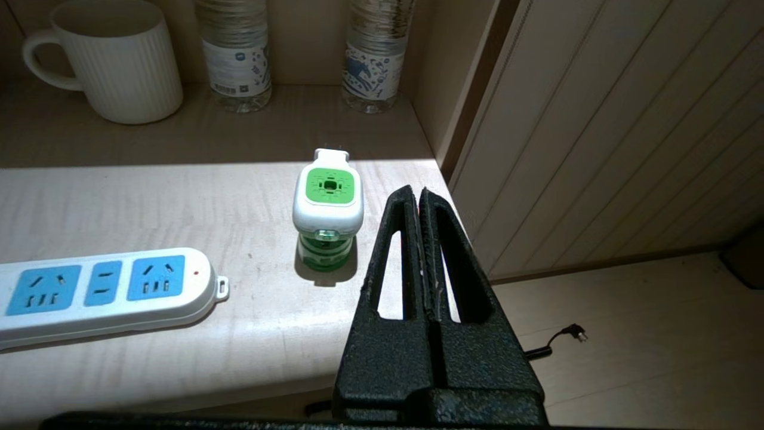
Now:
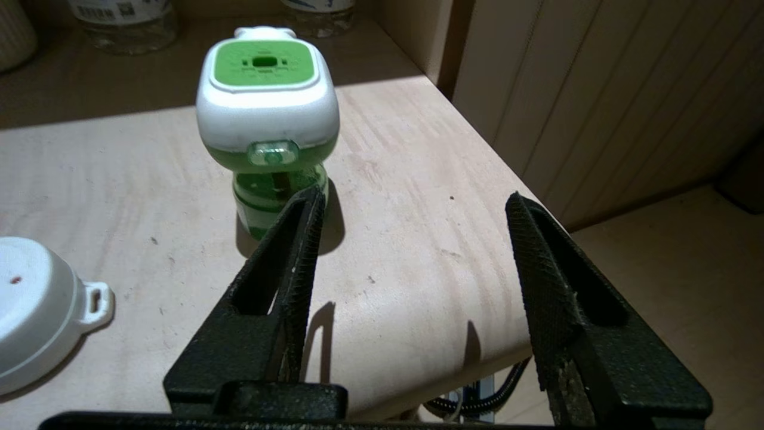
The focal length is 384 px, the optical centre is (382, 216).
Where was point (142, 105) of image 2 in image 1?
[245, 157]
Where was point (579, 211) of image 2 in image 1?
[578, 255]
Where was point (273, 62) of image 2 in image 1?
[334, 186]
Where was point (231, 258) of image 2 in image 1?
[290, 274]
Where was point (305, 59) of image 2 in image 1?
[351, 185]
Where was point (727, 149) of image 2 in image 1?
[735, 222]
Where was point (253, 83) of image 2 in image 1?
[323, 201]
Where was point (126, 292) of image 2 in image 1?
[235, 283]
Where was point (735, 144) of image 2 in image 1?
[744, 219]
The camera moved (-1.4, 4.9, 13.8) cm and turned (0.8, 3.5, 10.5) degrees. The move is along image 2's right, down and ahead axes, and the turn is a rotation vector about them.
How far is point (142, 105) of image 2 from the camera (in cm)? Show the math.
Match in image 1: (245, 157)
Lens distortion: small
Corrected for the turn = (245, 157) rotated by (-0.8, -3.5, -10.5) degrees = (210, 190)
Parallax in y = 190 - 105 = 85 px
Pixels from centre = 190 - 216 = -26 px
Depth = (focal length * move down - pixels from centre * move ahead) / parallax = (384 * 4.9 - (-26) * 13.8) / 85 = (1881.6 - (-358.8)) / 85 = 2240.4 / 85 = 26.4 cm
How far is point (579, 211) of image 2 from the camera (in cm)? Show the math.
Match in image 1: (578, 255)
Lens distortion: small
Corrected for the turn = (578, 255) rotated by (-0.8, -3.5, -10.5) degrees = (554, 226)
Parallax in x = 554 - 579 = -25 px
Pixels from centre = 554 - 382 = 172 px
Depth = (focal length * move right - pixels from centre * move ahead) / parallax = (384 * (-1.4) - 172 * 13.8) / (-25) = (-537.6 - 2373.6) / (-25) = -2911.2 / (-25) = 116.4 cm
